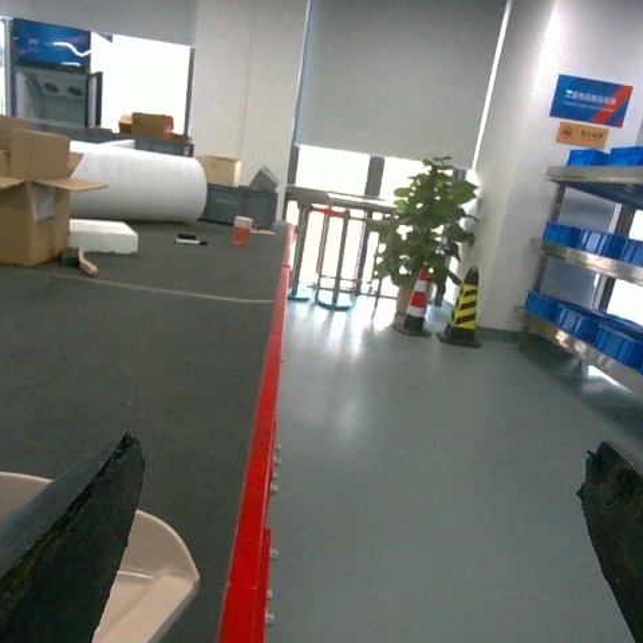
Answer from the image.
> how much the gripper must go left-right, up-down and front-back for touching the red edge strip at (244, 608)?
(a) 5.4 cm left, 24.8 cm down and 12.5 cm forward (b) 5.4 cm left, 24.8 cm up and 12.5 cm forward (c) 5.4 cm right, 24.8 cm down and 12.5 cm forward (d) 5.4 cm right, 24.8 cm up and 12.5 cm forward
(a) 5.4 cm left, 24.8 cm down and 12.5 cm forward
